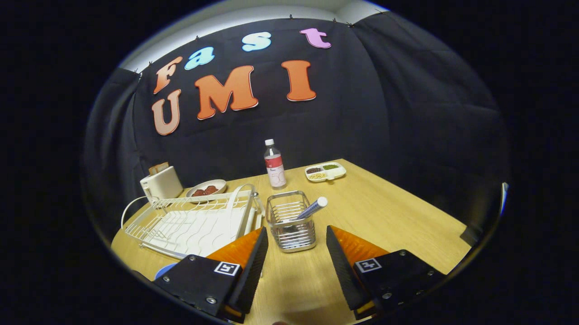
Query: Measure the wooden table at [384, 216] to the upright bottle at [274, 164], straight line.
Result: 36.8 cm.
Query: Checking: how far is the white dish rack at [194, 221] from my camera right now?
Result: 34.5 cm.
Query: What's the camera depth reading for the divided tray at [325, 171]?
Result: 54.6 cm.
Query: Of the upright bottle at [274, 164] and the wooden table at [384, 216], which has the smaller depth?
Result: The wooden table.
Query: Estimate the camera's range to the spot at [355, 250].
Result: 9.0 cm.
Query: I need the actual distance from the divided tray at [325, 171] to the white dish rack at [194, 221], not the on-screen one.
Result: 49.4 cm.
Query: How far back from the lens is the spot at [334, 139]?
Result: 76.5 cm.
Query: Tell me the distance from the camera to the spot at [284, 194].
Result: 27.5 cm.
